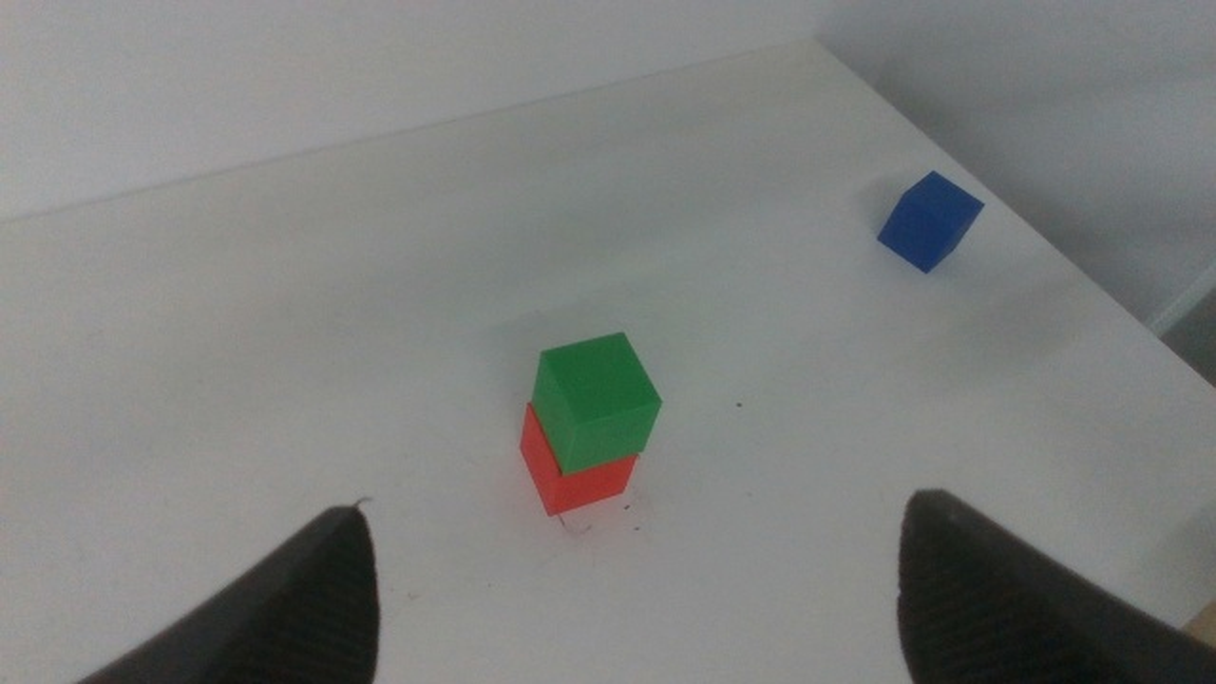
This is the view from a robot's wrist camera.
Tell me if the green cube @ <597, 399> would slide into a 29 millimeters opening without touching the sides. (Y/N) N.
